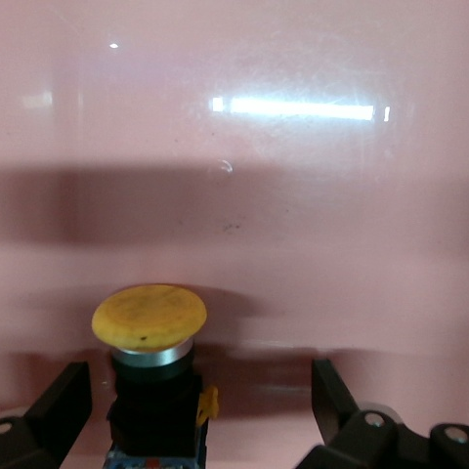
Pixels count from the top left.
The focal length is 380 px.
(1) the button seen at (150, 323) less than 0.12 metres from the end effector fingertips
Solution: Yep
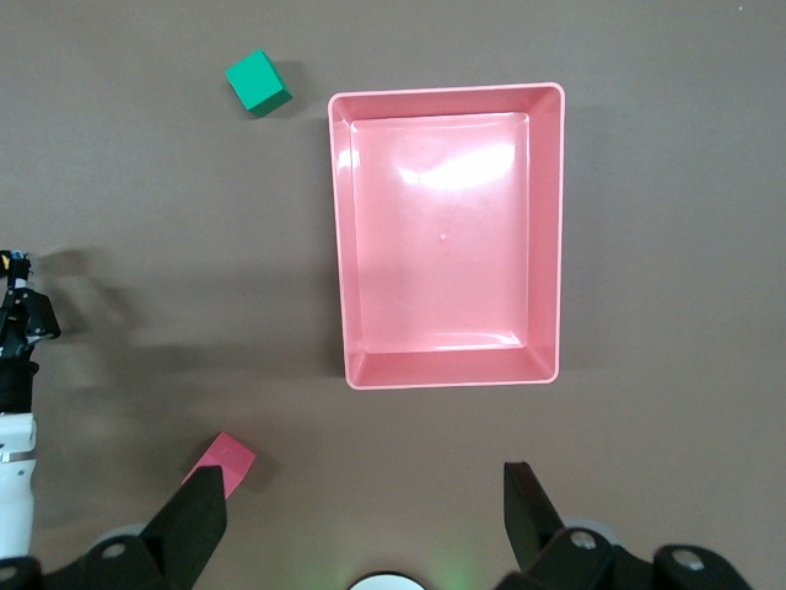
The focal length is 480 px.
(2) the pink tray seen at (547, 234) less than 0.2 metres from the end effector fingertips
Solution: Nope
